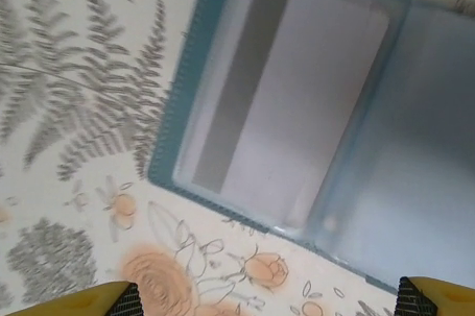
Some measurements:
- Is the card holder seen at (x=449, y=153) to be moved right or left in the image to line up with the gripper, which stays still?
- Left.
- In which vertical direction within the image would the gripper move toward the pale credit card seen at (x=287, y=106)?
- Up.
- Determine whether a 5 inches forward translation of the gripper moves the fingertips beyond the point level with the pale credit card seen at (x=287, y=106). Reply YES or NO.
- YES.
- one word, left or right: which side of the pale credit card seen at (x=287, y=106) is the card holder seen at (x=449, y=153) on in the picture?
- Right.
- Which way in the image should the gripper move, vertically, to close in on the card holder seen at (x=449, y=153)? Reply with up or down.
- Up.
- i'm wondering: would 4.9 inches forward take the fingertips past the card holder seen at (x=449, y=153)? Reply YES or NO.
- YES.
